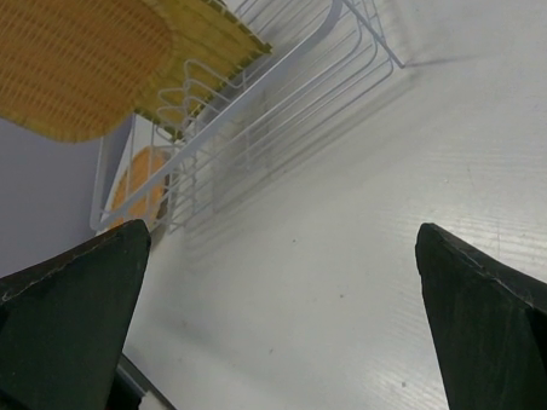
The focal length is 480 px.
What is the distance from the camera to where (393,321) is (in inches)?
13.87

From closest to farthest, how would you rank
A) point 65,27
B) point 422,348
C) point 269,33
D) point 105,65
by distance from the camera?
point 422,348, point 65,27, point 105,65, point 269,33

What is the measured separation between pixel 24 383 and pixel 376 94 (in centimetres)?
38.8

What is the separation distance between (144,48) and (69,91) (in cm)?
9.0

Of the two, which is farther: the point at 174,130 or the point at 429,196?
the point at 174,130

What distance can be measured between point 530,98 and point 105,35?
15.78 inches

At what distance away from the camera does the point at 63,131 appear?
51.9 cm

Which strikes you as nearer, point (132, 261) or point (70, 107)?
point (132, 261)

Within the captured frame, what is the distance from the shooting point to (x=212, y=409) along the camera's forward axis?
49.4cm

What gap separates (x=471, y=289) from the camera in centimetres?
9.9

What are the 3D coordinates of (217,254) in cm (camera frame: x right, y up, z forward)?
(-6.5, -5.7, 56.2)

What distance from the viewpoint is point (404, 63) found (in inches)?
16.10

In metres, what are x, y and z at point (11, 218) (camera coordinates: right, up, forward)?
(-0.454, -0.022, 0.846)

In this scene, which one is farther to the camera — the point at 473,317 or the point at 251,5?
the point at 251,5

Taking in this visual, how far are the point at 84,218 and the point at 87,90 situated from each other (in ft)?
1.51

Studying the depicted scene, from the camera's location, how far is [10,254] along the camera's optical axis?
2.793 ft

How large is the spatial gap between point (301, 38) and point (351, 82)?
12.3cm

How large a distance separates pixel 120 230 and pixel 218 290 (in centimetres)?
41.8

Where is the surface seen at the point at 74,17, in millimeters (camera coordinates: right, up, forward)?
(-194, 183, 459)

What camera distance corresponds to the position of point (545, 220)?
0.28 m

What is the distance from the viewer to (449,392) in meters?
0.12

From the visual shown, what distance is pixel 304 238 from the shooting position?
45.2cm

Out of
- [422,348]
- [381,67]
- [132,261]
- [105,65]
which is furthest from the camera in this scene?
[105,65]
